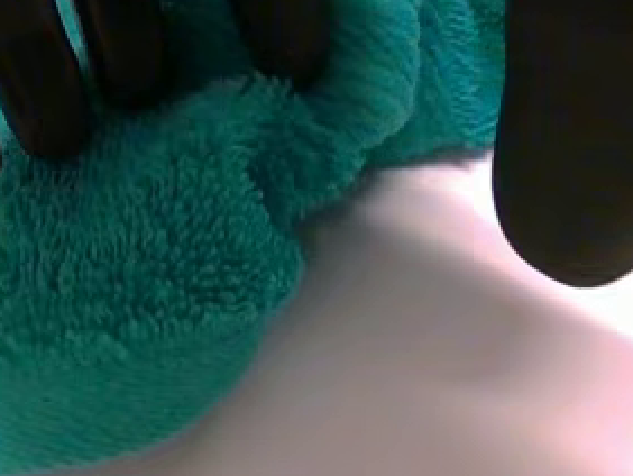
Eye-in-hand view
Quick one: depth of the bunched towel at (113, 272)? 134 millimetres.
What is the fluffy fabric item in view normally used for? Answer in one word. Drying
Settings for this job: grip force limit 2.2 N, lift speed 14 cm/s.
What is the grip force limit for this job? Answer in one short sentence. The grip force limit is 2.2 N.
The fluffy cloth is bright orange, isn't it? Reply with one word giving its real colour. Teal
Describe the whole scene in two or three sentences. A fluffy teal cloth, which looks like a towel, lies bunched up across the left and top of the view. Dark gripper fingers reach in from the top edge, some of them over the cloth. The rest of the view is a plain, pale surface with soft shadows.
Give an estimate of the distance between the bunched towel at (113, 272) and the spot at (310, 295). 41 millimetres.
